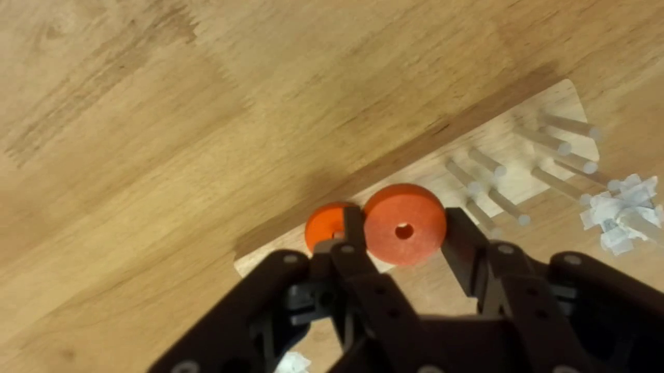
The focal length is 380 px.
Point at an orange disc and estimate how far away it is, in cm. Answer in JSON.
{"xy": [405, 214], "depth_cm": 15.7}
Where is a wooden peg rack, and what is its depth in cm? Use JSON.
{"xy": [513, 181], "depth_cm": 21.5}
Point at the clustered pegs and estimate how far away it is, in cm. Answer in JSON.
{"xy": [507, 206], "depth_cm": 19.8}
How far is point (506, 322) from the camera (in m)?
0.093
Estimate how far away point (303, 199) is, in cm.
22.9
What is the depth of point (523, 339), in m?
0.078
